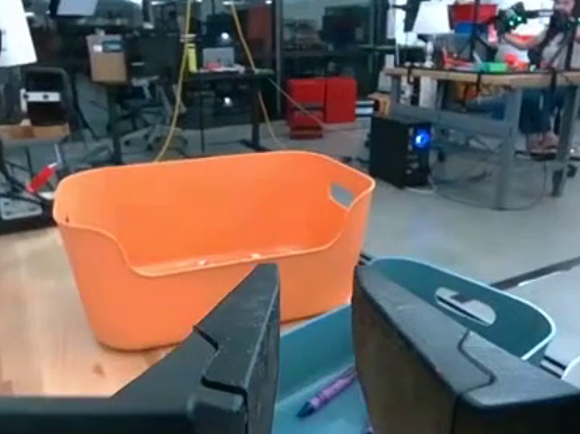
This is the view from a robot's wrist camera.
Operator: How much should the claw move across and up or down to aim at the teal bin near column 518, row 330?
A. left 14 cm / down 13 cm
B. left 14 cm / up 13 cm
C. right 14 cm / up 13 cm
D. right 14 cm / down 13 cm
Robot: D. right 14 cm / down 13 cm
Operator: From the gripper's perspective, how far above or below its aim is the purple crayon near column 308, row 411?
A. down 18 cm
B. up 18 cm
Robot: A. down 18 cm
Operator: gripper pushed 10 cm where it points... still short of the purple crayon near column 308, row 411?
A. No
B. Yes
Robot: B. Yes
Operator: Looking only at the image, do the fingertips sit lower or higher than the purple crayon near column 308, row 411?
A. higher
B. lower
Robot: A. higher
